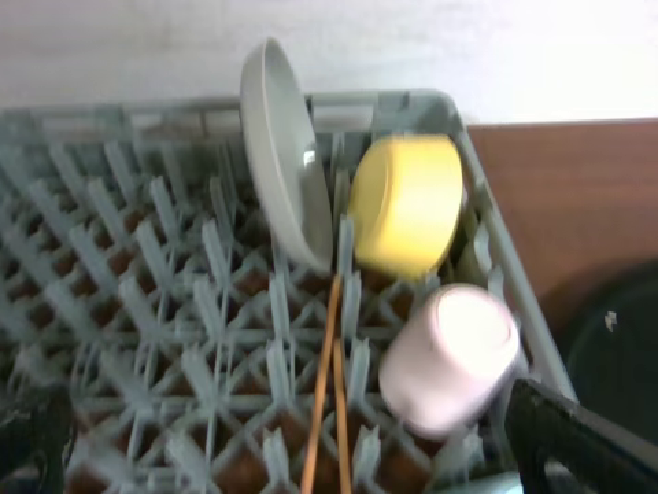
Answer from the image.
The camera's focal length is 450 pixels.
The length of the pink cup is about 103 mm.
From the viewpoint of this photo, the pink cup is 254 mm away.
